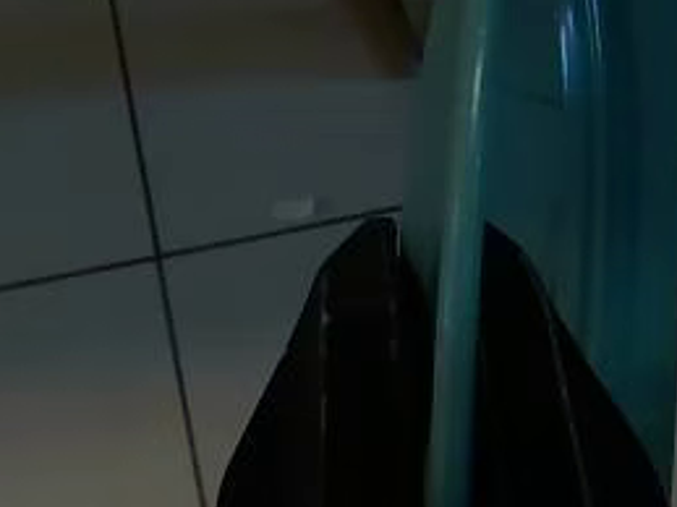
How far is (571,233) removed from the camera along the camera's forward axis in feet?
0.666

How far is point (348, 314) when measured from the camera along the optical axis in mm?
85

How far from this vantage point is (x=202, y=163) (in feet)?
2.179

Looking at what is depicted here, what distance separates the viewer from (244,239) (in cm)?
66.4

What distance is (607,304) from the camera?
21.3 centimetres

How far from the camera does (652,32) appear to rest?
0.656 feet

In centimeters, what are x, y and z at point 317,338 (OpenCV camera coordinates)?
(-0.1, 0.6, 8.4)

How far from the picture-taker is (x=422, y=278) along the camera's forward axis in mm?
92

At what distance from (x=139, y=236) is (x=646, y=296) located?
1.598ft

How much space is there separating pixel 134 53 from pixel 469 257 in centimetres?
61.4

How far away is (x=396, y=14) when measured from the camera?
547mm

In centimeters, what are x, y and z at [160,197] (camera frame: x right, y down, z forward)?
(-11.1, -3.7, 66.6)

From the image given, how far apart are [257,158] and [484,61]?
58.5 cm

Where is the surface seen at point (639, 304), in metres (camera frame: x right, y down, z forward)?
(0.062, 0.010, 0.218)

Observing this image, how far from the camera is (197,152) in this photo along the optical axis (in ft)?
2.178
